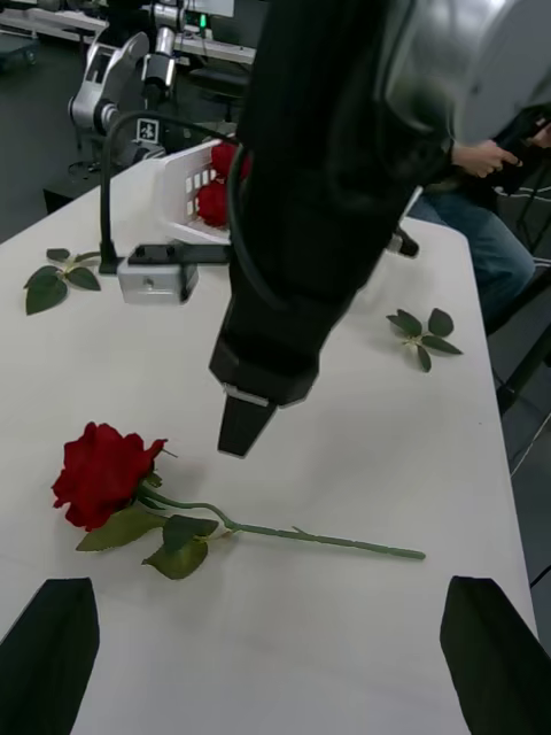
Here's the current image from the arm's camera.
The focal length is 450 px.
### Checking: how far is the rose at (103, 473) from my camera right now?
About 33.6 centimeters

### Say which is more distant from the camera: point (132, 214) or point (302, 37).
Point (132, 214)

### What's the depth of the white box at (191, 184) in this frame?
About 75.4 centimeters

